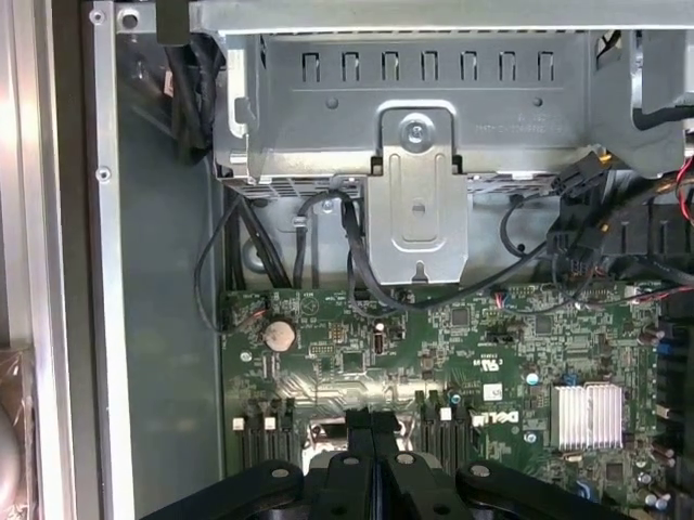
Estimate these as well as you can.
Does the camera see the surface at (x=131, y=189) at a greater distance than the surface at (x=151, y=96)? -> no
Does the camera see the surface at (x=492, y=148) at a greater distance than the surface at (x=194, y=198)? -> no
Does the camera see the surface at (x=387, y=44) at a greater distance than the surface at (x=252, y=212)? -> no
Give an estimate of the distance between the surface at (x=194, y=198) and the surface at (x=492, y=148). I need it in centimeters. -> 16.4 centimeters
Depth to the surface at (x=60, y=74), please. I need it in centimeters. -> 13.5 centimeters
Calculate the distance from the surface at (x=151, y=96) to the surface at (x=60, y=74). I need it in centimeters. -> 5.2 centimeters
